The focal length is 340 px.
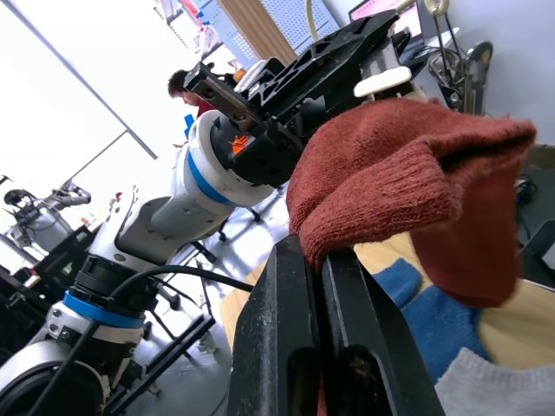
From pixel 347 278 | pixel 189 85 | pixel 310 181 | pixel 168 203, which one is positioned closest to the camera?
pixel 347 278

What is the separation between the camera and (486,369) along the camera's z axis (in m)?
0.273

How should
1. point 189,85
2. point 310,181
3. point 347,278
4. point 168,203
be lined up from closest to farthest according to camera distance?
1. point 347,278
2. point 310,181
3. point 189,85
4. point 168,203

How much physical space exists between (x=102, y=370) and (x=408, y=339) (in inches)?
10.67

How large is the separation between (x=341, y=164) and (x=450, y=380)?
271 mm

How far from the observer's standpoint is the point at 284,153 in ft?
0.623

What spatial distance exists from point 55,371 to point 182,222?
136 millimetres

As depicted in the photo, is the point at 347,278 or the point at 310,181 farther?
the point at 310,181

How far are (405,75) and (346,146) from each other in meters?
0.045

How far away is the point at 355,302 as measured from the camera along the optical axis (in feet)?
0.212

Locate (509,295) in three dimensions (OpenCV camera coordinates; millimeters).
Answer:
(144, 56, 209)

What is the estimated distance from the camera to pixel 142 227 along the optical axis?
245 mm

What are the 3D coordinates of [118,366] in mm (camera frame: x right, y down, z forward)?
(-127, 127, 266)

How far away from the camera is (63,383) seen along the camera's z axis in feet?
0.753

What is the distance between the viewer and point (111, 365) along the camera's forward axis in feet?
0.858

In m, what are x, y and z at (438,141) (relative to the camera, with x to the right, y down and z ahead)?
(0.037, -0.015, 0.077)

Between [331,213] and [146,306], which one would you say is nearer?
[331,213]

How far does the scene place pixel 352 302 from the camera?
0.064m

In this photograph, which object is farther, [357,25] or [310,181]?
[357,25]

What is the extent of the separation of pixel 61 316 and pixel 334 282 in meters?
0.258

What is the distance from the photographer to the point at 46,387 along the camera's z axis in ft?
0.727

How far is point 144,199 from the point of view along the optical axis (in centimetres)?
23.8

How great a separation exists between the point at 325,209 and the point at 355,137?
0.040m
